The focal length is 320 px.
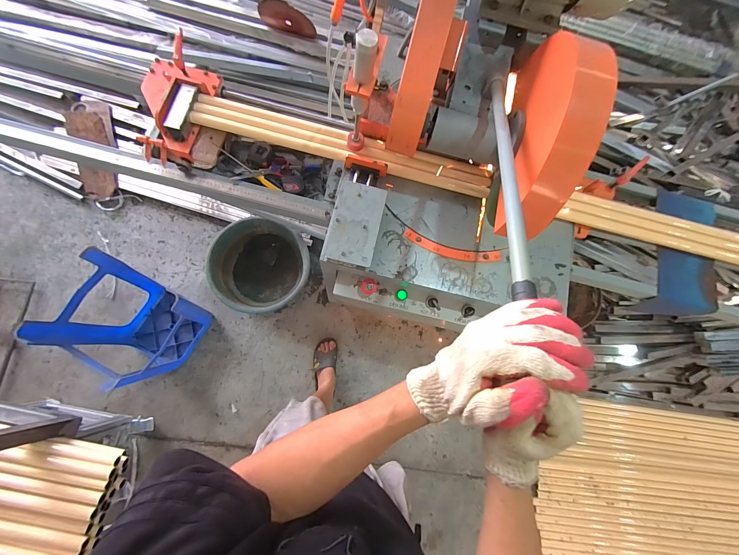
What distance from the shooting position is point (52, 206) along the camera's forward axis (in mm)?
1537

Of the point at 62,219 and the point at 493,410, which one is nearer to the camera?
the point at 493,410

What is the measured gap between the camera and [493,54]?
0.723m

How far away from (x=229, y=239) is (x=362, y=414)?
1.232 m

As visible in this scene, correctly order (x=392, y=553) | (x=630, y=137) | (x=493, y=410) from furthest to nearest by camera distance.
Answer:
1. (x=630, y=137)
2. (x=392, y=553)
3. (x=493, y=410)

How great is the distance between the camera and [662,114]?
5.180 feet

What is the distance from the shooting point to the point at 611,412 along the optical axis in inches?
57.05

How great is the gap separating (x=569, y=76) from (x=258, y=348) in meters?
1.351

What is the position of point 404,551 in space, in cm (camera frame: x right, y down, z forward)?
(3.6, 28.3, 33.2)

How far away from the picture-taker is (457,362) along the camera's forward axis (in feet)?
0.961

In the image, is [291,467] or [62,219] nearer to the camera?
[291,467]

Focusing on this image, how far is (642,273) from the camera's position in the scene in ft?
4.590

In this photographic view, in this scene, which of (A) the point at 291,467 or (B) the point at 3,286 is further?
(B) the point at 3,286

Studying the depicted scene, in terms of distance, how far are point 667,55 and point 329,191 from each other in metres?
2.186

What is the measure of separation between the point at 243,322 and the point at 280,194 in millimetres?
759

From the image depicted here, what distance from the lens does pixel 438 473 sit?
134.0cm

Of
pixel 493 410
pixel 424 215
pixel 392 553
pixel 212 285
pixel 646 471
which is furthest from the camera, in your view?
pixel 646 471

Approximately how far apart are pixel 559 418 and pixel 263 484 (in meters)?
0.277

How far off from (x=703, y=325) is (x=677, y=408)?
1.309ft

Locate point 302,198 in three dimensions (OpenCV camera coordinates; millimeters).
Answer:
(-180, -209, 853)

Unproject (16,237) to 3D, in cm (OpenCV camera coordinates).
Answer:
(-163.2, -18.6, 147.7)

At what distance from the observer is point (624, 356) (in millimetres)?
1415

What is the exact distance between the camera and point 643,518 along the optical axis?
140.1cm
